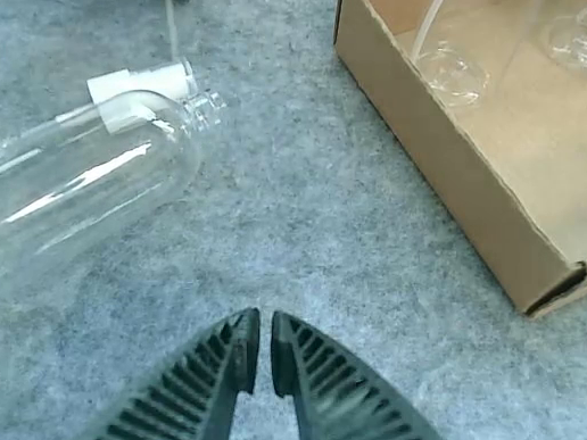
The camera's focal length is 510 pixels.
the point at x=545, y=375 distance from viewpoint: 17.1 centimetres
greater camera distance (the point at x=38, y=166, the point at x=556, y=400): The point at x=38, y=166
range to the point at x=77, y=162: 21.1 centimetres
